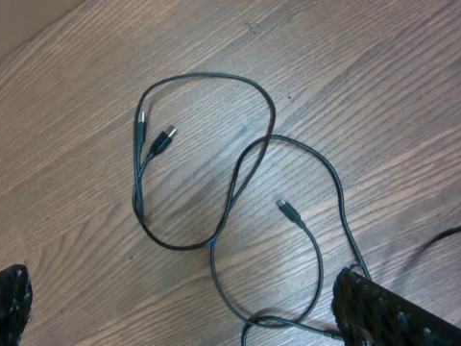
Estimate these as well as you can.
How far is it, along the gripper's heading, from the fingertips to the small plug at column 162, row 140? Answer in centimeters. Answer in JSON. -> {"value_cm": 28.5}
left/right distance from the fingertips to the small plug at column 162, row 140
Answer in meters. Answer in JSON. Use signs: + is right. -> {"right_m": -0.028}
